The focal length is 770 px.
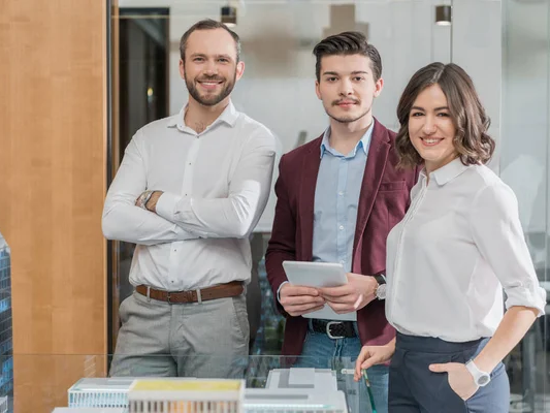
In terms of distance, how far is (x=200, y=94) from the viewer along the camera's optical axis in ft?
10.5

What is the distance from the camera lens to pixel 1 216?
3916 mm

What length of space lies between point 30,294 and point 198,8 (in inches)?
66.9

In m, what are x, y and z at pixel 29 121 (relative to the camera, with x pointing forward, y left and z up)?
(3.89, 1.24, 0.43)

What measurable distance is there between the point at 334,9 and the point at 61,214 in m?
1.74

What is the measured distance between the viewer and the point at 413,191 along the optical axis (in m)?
2.40

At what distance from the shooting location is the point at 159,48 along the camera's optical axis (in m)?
3.99

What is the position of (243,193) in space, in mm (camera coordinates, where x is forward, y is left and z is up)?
(3042, 126, 51)

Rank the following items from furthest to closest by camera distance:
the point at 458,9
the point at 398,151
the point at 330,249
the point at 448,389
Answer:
1. the point at 458,9
2. the point at 330,249
3. the point at 398,151
4. the point at 448,389

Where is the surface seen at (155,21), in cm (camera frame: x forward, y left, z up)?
(399, 62, 96)

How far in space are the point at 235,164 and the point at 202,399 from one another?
1.85 meters

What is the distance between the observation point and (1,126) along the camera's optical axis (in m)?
3.90

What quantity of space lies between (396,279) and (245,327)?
3.68ft

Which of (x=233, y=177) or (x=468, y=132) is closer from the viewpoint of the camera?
(x=468, y=132)

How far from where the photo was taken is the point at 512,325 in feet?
6.43

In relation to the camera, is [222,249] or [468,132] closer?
[468,132]

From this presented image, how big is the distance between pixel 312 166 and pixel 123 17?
1539mm

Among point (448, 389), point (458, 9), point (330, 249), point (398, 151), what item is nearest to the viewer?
point (448, 389)

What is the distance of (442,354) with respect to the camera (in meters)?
2.10

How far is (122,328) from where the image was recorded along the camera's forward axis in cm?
326

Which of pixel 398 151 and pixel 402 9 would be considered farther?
pixel 402 9

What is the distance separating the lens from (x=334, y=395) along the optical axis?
1815mm

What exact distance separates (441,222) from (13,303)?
2588mm
